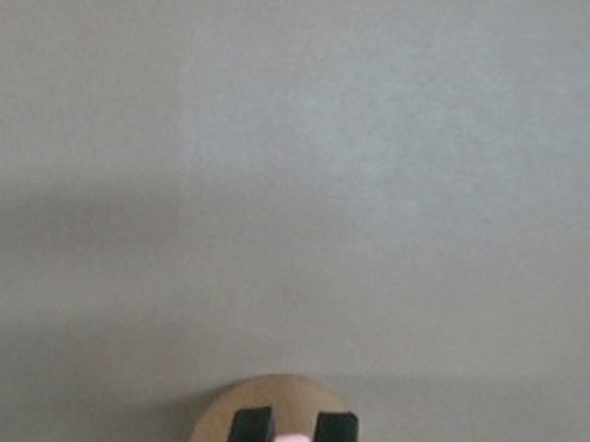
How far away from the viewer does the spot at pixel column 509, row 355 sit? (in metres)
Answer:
0.393 m
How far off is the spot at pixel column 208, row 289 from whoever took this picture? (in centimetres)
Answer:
38.3 cm
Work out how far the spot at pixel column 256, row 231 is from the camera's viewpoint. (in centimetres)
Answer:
38.3 cm
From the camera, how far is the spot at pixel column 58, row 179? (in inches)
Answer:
14.8 in
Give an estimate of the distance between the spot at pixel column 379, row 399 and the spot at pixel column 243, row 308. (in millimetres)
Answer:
74 mm
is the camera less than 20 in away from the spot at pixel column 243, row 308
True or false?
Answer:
true
